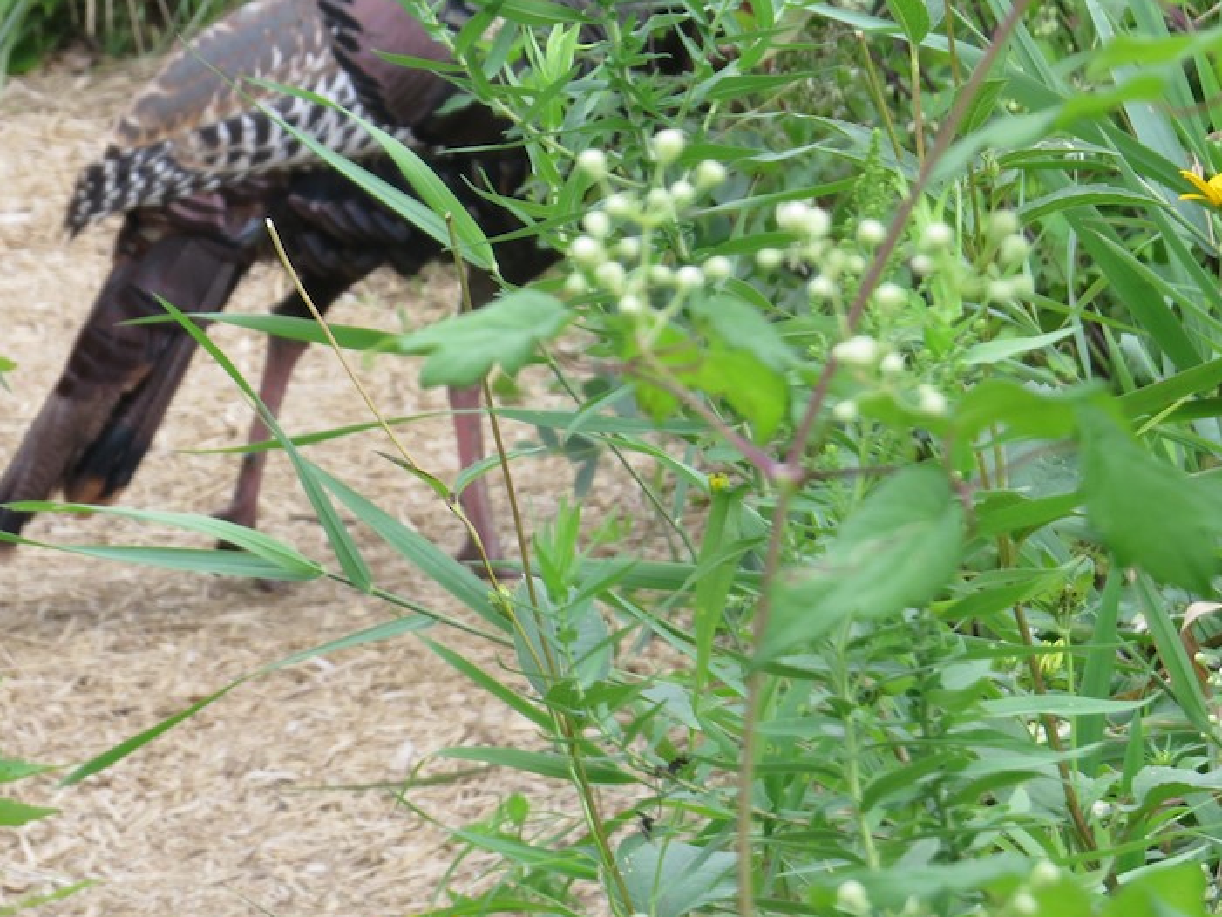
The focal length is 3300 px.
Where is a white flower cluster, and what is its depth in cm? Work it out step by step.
Pixel: (645, 236)
Endpoints: (621, 312), (678, 131)
Apparent size = √((678 − 621)² + (312 − 131)²) = 190 px
Physical size ≈ 6.7 cm
Distance = focal length × physical size ÷ apparent size = 3300 × 6.7 ÷ 190 = 116.4 cm
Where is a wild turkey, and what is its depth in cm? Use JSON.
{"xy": [265, 175], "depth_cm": 290.7}
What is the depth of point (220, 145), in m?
2.873
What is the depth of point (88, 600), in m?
3.003
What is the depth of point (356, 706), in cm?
269.0
